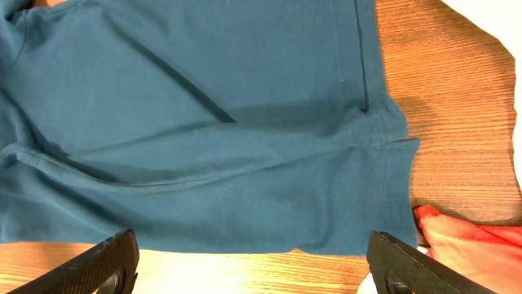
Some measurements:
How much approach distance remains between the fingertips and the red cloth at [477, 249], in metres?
0.084 metres
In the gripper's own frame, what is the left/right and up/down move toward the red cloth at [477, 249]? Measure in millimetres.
right 172 millimetres; down 89 millimetres
